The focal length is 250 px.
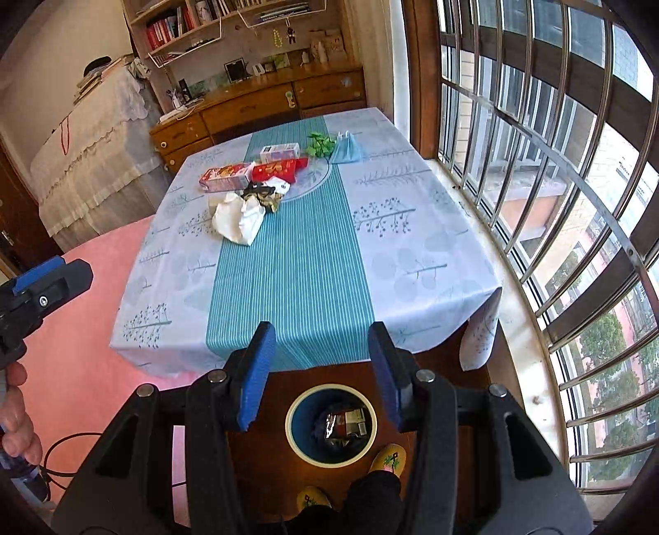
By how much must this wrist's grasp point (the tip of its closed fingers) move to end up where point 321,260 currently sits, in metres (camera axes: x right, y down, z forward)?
(-0.002, -0.035, 0.238)

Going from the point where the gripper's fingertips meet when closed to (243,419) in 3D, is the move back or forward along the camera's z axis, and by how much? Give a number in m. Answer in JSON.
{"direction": "back", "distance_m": 0.065}

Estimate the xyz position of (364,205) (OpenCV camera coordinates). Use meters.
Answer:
(0.070, -0.093, 0.421)

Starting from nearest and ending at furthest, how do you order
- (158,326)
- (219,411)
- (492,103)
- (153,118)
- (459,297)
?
(219,411), (459,297), (158,326), (492,103), (153,118)

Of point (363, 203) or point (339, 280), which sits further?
point (363, 203)

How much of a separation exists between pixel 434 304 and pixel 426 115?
0.938m

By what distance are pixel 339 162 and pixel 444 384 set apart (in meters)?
0.507

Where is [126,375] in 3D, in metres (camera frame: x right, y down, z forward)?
(-0.490, 0.290, 0.443)

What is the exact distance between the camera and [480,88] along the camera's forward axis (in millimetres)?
546

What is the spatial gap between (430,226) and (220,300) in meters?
0.342

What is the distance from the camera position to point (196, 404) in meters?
0.060

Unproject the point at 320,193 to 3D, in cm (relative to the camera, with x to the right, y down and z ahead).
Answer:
(-0.4, -12.3, 46.1)

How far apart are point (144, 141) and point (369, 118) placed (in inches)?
51.77

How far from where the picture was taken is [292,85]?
0.993 m

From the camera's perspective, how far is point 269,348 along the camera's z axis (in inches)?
4.25

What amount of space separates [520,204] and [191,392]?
0.908 meters

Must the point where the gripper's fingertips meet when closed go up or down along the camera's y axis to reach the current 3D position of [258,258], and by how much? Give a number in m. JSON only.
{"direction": "up", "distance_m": 0.039}

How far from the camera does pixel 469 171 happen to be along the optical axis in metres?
0.828

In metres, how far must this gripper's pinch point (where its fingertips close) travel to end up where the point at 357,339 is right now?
0.211

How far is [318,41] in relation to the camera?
107.1 cm

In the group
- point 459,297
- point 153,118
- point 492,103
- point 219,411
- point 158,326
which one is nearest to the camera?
point 219,411

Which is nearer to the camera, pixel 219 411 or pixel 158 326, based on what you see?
pixel 219 411

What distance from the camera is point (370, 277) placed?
13.18 inches

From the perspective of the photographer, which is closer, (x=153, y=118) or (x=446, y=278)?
(x=446, y=278)

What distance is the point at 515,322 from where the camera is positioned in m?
0.551

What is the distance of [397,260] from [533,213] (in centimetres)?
52.9

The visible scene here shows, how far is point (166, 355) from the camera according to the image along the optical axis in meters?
0.343
